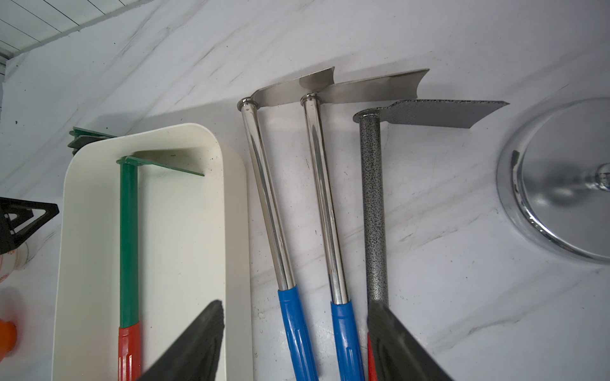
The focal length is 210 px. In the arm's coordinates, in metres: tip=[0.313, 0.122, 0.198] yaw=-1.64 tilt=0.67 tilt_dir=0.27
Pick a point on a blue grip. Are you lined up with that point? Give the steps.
Blue grip: pixel (344, 320)
Spot straight below the gripper: (333, 260)
Error right in the image ≈ 0.011 m
Error up in the image ≈ -0.060 m
Image right, in the arm's axes = (cos(yaw), sin(yaw)) = (cos(-1.64), sin(-1.64)) = (-0.069, -0.998)
Image up, in the arm's axes = (-sin(yaw), cos(yaw)) = (0.998, -0.069)
Move = error right × image right + error up × image up = 0.011 × (-0.069, -0.998) + (-0.060) × (0.998, -0.069) = (-0.061, -0.007) m
Goal = tip + move = (0.313, 0.122) + (-0.061, -0.007) = (0.252, 0.115) m
Distance to move = √((-0.061)² + (-0.007)²) = 0.061 m
Lined up (within 0.02 m)? 0.061 ≥ 0.02, so no
